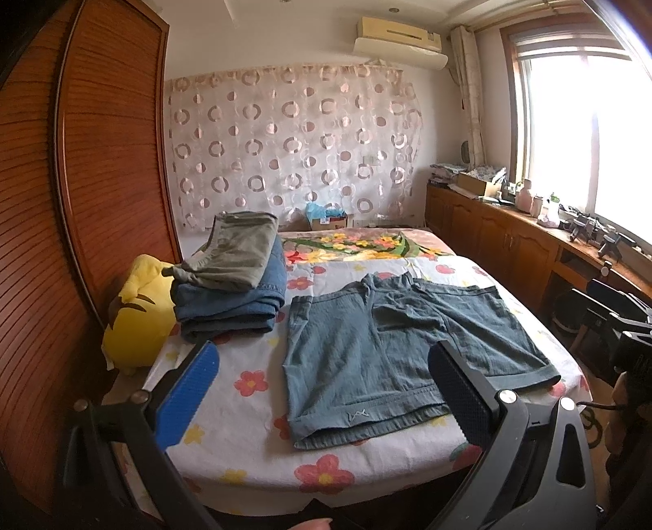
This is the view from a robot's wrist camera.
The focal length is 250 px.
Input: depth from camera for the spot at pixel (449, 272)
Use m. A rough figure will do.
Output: 0.54 m.
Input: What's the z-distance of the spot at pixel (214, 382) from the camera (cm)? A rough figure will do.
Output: 28 cm.
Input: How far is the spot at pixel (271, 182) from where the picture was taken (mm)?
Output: 2015 mm.
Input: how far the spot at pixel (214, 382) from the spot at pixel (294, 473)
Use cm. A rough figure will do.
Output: 16 cm.
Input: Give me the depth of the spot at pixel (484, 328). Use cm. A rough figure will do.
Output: 35 cm.
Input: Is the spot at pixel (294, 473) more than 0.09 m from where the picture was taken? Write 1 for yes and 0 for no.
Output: 1
